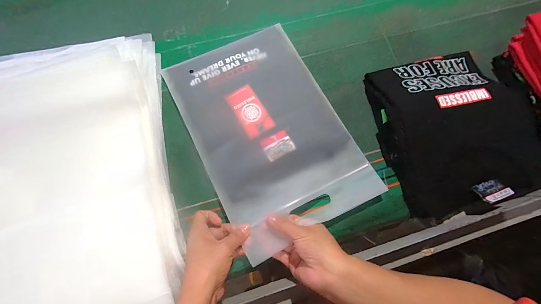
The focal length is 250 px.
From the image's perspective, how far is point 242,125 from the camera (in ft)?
1.35

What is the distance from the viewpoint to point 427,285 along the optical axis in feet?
0.96

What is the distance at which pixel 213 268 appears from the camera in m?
0.30

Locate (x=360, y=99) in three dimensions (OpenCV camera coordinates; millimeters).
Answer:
(165, -96, 453)

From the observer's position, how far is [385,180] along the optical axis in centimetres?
42.1

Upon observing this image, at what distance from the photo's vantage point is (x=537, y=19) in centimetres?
41.1

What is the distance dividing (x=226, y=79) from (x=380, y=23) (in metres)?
0.33

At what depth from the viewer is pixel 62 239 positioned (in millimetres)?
368

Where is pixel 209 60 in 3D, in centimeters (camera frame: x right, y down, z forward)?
(-11.1, -16.8, 45.1)

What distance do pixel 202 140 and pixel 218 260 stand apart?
0.629 feet

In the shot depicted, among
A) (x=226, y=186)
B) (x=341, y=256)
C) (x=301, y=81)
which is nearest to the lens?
(x=341, y=256)

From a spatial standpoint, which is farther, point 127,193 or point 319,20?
point 319,20

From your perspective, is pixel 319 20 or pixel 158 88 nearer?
pixel 158 88

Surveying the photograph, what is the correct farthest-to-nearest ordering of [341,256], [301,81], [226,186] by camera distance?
1. [301,81]
2. [226,186]
3. [341,256]

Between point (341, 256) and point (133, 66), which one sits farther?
point (133, 66)

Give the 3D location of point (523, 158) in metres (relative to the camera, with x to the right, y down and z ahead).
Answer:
(0.460, 0.011, 0.448)

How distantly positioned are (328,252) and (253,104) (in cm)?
25.5

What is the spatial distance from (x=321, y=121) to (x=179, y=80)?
0.869 ft

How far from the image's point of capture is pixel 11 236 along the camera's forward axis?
34.2 centimetres

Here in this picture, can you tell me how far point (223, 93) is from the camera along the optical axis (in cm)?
42.8

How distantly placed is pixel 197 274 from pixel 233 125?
0.742 ft

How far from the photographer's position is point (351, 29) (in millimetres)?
496

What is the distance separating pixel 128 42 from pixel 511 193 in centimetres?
67.5
